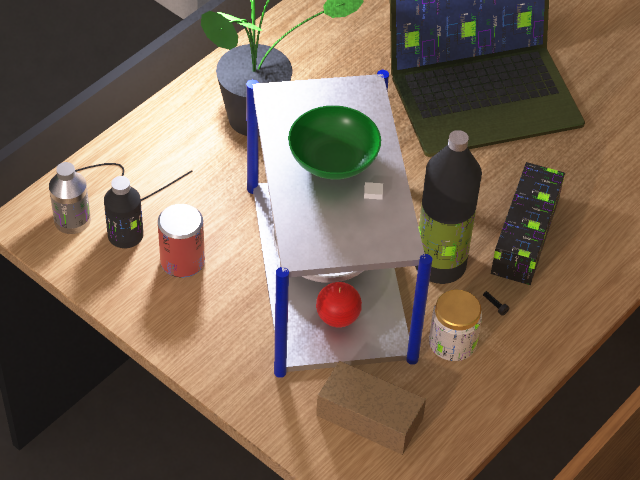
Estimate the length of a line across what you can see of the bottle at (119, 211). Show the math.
Physical size ≈ 6.1 cm
Edge pixels: (105, 213), (141, 210)
Apparent size = sqrt((141 - 105)^2 + (213 - 210)^2) = 36 px
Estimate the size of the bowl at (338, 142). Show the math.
Physical size ≈ 14.2 cm
Edge pixels: (288, 142), (380, 142)
Apparent size = 380 - 288 = 92 px
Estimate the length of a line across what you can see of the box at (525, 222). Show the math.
Physical size ≈ 7.3 cm
Edge pixels: (507, 216), (548, 230)
Apparent size = sqrt((548 - 507)^2 + (230 - 216)^2) = 43 px
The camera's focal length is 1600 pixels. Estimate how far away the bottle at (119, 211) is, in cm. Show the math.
Depth = focal length * physical size / apparent size = 1600 * 6.1 / 36 = 271.1 cm
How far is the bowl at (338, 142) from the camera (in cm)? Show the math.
Depth = focal length * physical size / apparent size = 1600 * 14.2 / 92 = 247.0 cm
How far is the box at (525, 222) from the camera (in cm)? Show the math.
Depth = focal length * physical size / apparent size = 1600 * 7.3 / 43 = 271.6 cm
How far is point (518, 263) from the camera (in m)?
2.632
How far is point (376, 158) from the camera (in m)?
2.483
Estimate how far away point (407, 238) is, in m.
2.384
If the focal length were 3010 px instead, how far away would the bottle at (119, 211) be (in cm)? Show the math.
Depth = focal length * physical size / apparent size = 3010 * 6.1 / 36 = 510.0 cm
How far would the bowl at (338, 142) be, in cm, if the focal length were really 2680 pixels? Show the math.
Depth = focal length * physical size / apparent size = 2680 * 14.2 / 92 = 413.7 cm
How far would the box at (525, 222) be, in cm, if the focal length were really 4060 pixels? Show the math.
Depth = focal length * physical size / apparent size = 4060 * 7.3 / 43 = 689.3 cm
